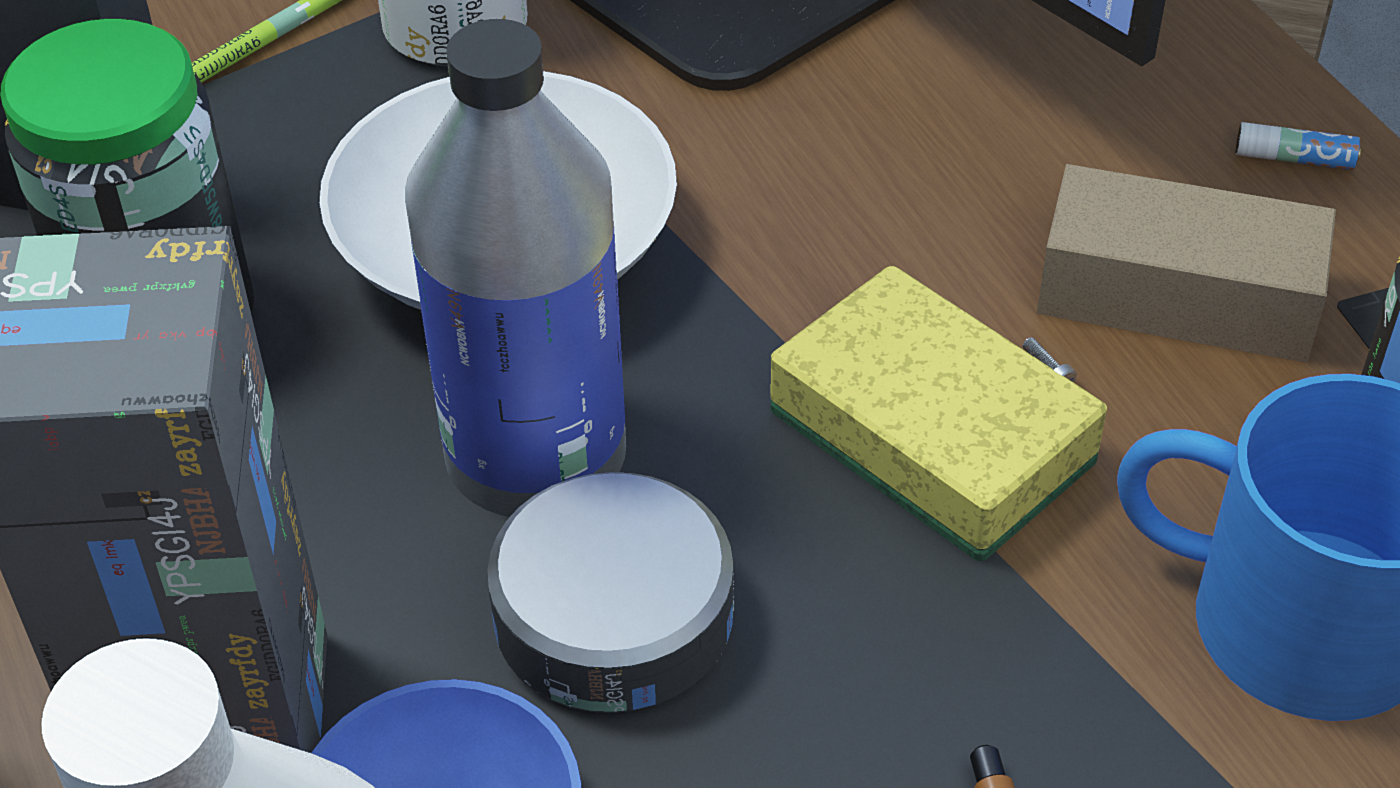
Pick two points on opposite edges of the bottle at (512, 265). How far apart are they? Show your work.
Physical span ≈ 6.8 cm
Opposite edges: (417, 279), (615, 251)
Apparent span = √((615 − 417)² + (279 − 251)²) = 200 px
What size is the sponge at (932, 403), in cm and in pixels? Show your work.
Physical span ≈ 11.2 cm
Opposite edges: (817, 320), (1058, 495)
Apparent span = √((1058 − 817)² + (495 − 320)²) = 298 px
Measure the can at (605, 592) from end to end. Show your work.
Physical span ≈ 8.3 cm
Opposite edges: (489, 592), (732, 592)
Apparent span = 732 − 489 = 243 px
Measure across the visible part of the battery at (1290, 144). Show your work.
Physical span ≈ 5.1 cm
Opposite edges: (1237, 138), (1359, 154)
Apparent span = √((1359 − 1237)² + (154 − 138)²) = 123 px
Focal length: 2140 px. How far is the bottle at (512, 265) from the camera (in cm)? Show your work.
Distance = focal length × physical span / apparent span = 2140 × 6.8 / 200 = 72.8 cm
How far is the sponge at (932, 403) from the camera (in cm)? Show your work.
Distance = focal length × physical span / apparent span = 2140 × 11.2 / 298 = 80.4 cm
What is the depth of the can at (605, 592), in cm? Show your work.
Distance = focal length × physical span / apparent span = 2140 × 8.3 / 243 = 73.1 cm
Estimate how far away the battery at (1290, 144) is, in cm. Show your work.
Distance = focal length × physical span / apparent span = 2140 × 5.1 / 123 = 88.7 cm
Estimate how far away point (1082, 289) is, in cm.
84.7
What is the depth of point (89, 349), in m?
0.578
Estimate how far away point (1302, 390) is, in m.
0.722
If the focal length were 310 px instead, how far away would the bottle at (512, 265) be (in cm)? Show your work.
Distance = focal length × physical span / apparent span = 310 × 6.8 / 200 = 10.5 cm
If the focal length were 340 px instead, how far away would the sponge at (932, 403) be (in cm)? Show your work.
Distance = focal length × physical span / apparent span = 340 × 11.2 / 298 = 12.8 cm
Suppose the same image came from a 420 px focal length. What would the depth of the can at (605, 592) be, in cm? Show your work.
Distance = focal length × physical span / apparent span = 420 × 8.3 / 243 = 14.3 cm
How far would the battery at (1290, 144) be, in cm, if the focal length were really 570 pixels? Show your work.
Distance = focal length × physical span / apparent span = 570 × 5.1 / 123 = 23.6 cm
